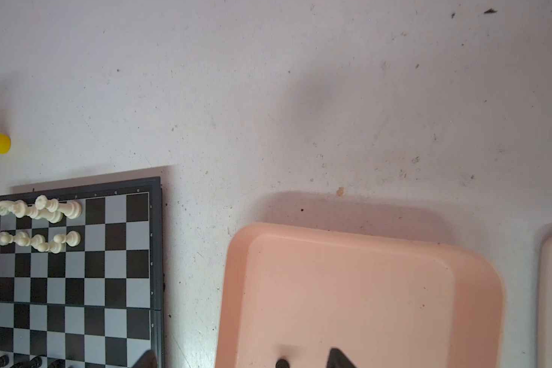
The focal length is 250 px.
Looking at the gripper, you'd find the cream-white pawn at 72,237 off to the left in this shot.
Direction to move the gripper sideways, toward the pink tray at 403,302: right.
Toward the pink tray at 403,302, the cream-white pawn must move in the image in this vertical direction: down.
